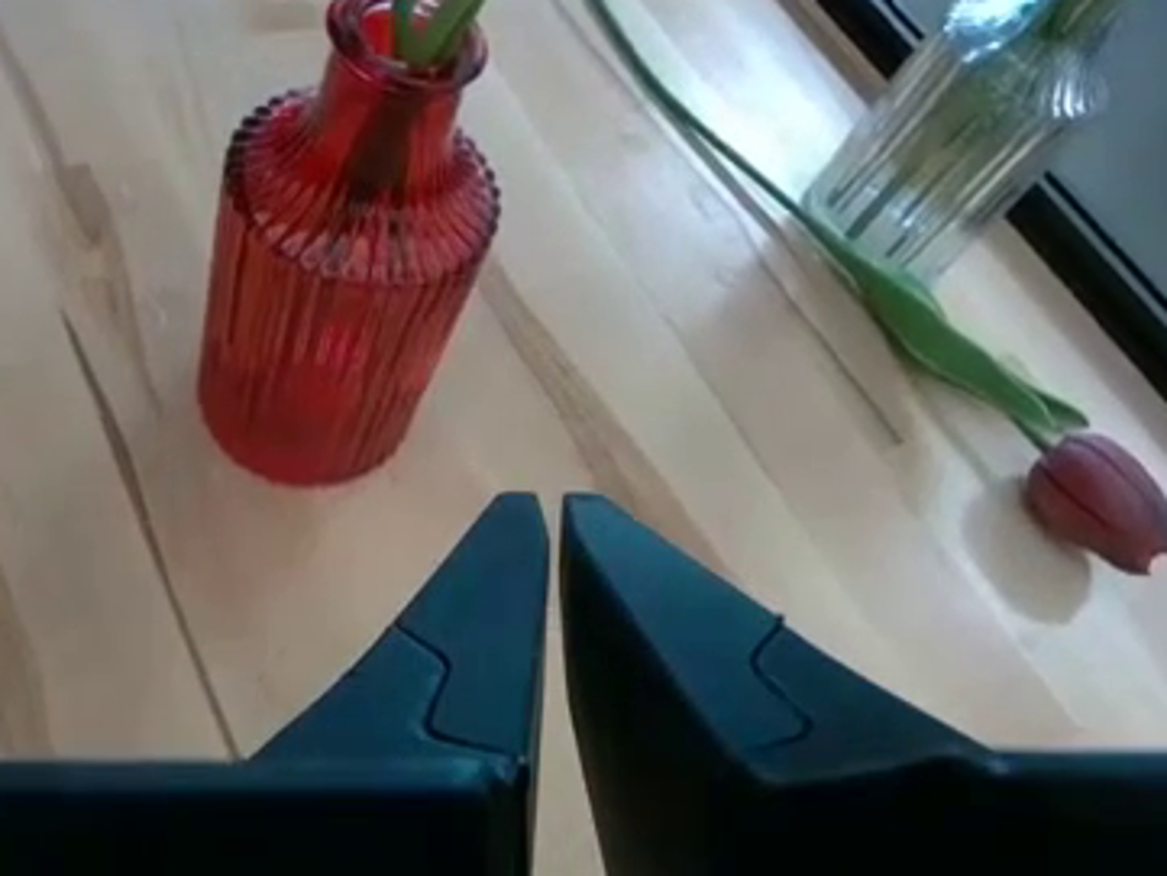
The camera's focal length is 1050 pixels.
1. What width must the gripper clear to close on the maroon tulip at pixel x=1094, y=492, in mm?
30 millimetres
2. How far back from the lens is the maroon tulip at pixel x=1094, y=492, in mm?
318 millimetres
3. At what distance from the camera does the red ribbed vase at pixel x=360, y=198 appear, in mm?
205 millimetres
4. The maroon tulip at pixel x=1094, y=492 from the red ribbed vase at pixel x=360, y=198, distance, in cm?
25.0 centimetres
